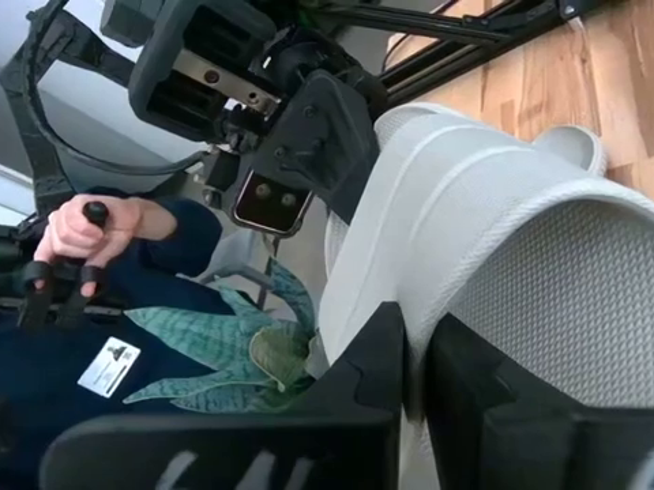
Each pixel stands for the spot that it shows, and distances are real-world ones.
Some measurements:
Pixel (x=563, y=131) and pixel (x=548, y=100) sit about 8.7 cm from each other.
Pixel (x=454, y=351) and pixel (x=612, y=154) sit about 40.1 cm from each other.
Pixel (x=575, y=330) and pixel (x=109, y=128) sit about 383.3 cm from each other.
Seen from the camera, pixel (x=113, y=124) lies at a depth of 342.0 cm.
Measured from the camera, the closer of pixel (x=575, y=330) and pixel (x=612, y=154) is pixel (x=575, y=330).
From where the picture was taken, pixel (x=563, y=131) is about 39.4 cm away.
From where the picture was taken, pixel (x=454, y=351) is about 7.5 cm away.
